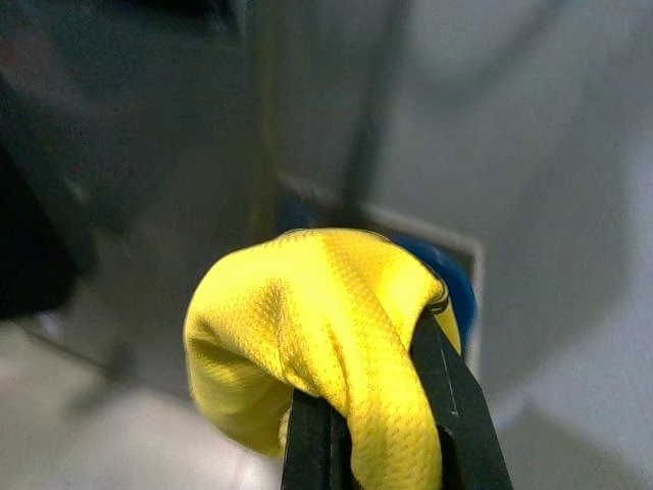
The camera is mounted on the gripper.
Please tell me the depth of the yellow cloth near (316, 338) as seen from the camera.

0.063 m.

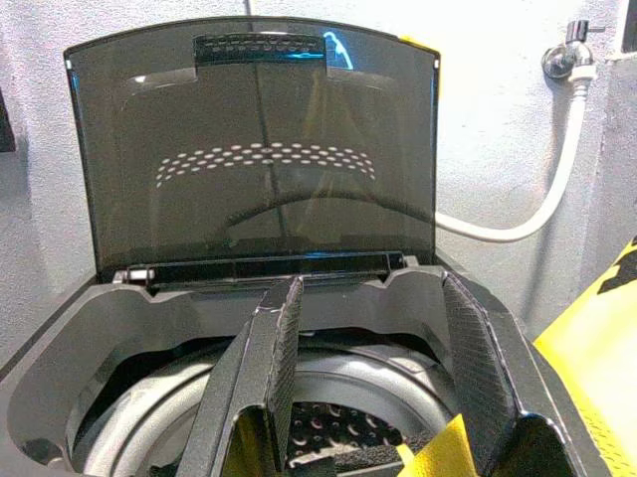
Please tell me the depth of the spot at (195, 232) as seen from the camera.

0.524 m.

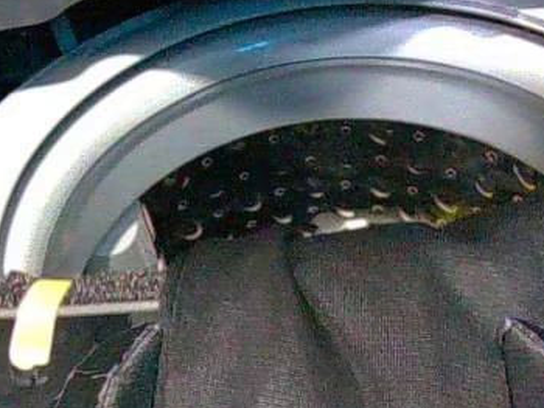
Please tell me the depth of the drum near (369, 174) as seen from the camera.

0.597 m.

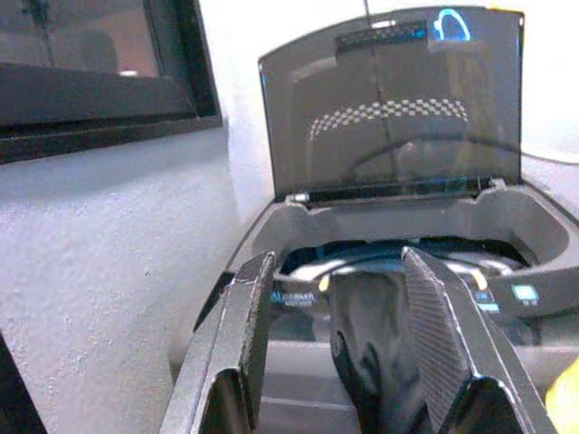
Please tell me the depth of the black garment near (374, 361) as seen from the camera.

0.316 m.

